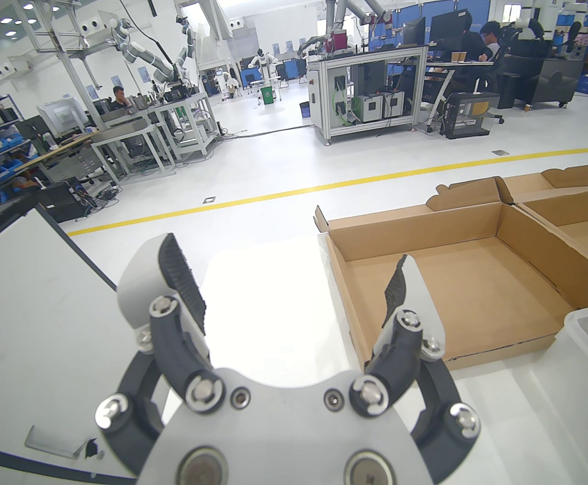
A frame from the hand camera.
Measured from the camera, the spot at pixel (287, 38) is 15.4 feet away.
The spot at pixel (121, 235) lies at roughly 6.7 feet from the camera.
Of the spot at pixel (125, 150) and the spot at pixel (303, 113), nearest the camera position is the spot at pixel (125, 150).
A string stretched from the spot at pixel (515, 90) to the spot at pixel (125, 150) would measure 19.9 feet.
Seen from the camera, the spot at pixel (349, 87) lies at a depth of 9.6 feet.
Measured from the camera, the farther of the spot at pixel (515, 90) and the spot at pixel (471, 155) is the spot at pixel (515, 90).
